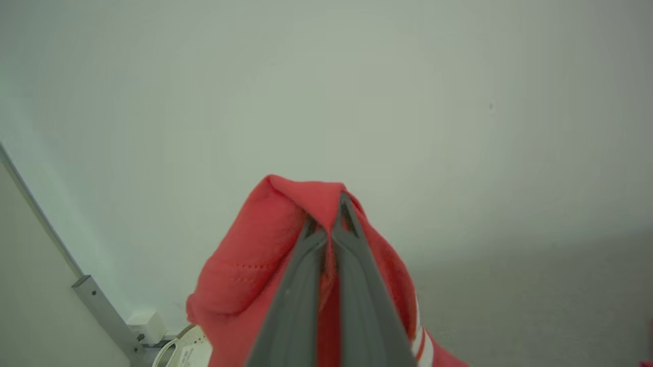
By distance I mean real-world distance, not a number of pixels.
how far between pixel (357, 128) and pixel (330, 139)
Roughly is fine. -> 0.06 m
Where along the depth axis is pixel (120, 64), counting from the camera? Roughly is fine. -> 0.46 m
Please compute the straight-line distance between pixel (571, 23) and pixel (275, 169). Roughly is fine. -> 0.58 m
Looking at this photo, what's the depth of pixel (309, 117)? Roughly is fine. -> 0.47 m
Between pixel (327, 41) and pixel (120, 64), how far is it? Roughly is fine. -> 0.40 m
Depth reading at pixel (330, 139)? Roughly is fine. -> 0.48 m
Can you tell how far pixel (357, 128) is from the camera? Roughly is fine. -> 0.47 m
